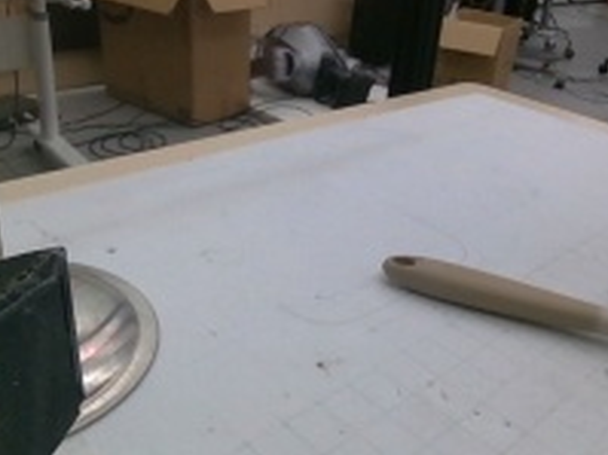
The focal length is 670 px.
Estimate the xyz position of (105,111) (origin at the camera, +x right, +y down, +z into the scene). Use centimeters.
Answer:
(-70.4, -41.2, 239.4)

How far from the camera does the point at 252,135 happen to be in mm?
595

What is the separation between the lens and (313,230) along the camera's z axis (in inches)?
17.38

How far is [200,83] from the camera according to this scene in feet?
7.377

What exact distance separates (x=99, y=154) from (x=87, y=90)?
637 mm

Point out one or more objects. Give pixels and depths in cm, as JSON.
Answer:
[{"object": "spoon", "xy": [533, 306], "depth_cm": 35.5}]

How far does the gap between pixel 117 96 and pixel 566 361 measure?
240.5 cm

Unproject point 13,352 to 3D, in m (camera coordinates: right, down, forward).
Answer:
(-0.032, 0.014, 0.074)

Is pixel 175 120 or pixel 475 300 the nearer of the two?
pixel 475 300

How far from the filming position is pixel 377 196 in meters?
0.500

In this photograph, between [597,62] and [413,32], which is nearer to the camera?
[413,32]

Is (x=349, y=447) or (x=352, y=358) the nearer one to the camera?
(x=349, y=447)

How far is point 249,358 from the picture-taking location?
1.049 feet

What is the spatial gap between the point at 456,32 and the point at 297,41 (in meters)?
0.638

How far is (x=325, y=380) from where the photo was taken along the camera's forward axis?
1.016ft

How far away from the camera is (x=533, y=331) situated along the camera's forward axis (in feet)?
1.172

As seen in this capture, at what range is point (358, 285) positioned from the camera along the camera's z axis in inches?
15.21
